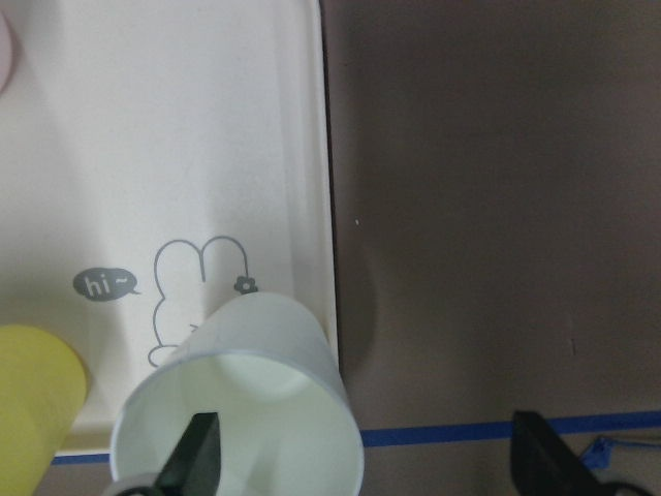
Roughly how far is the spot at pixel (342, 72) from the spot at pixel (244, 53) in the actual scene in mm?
41 millimeters

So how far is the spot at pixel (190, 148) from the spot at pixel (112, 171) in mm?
35 millimeters

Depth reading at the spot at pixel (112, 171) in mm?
204 millimeters

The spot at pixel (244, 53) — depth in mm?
193 millimeters

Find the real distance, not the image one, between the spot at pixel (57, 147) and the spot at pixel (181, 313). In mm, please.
88 millimeters

